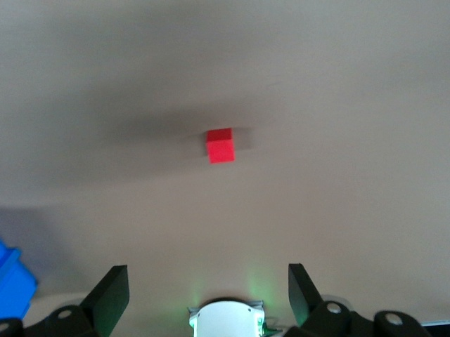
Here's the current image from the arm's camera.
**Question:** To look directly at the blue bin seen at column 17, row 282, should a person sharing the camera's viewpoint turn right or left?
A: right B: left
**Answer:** B: left

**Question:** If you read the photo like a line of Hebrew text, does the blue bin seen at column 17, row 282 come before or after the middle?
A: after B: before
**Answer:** A: after

